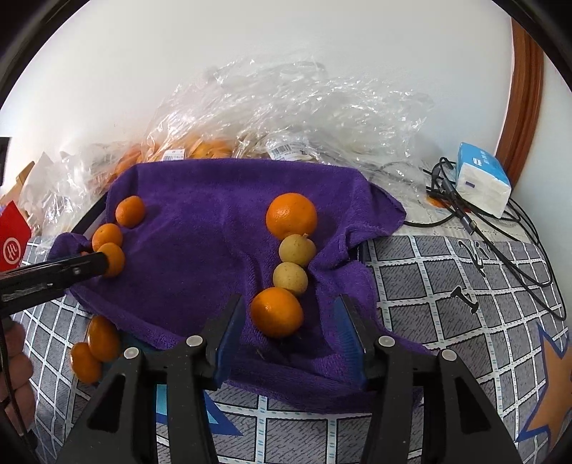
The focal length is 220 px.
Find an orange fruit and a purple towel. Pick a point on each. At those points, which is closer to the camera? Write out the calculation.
Orange fruit: at (277, 314), depth ≈ 12.2 cm
Purple towel: at (203, 245), depth ≈ 19.2 cm
Compare the depths: 12.2 < 19.2
Answer: orange fruit
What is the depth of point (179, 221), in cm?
21.5
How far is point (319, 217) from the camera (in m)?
0.205
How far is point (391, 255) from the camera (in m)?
0.181
